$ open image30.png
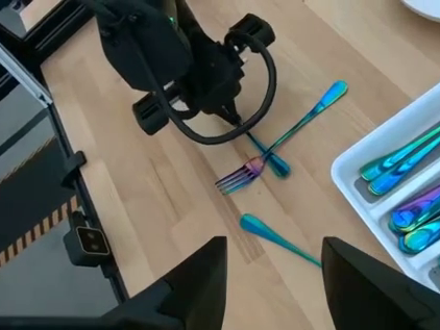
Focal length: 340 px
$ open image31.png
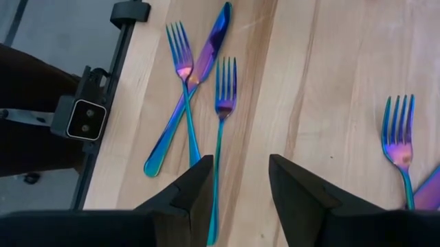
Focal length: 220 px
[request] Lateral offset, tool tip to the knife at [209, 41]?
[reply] 25 millimeters left.
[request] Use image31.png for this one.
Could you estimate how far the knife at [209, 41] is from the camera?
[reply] 271 millimeters.
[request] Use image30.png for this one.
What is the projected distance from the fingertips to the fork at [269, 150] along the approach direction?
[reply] 318 millimeters.
